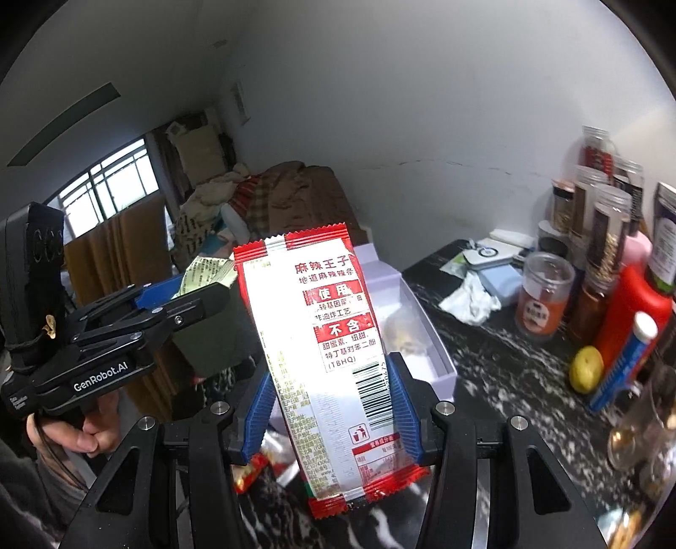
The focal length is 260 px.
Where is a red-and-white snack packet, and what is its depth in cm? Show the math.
Pixel: (301, 283)
Endpoints: (274, 384), (382, 349)
Span in pixels = sqrt((382 - 274)**2 + (384 - 349)**2) = 114 px
True span ~ 4.9 cm
Distance from the camera = focal length * true span / span in pixels = 260 * 4.9 / 114 = 11.2 cm
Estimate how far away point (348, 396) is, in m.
0.104
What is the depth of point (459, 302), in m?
0.421
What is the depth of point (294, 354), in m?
0.106
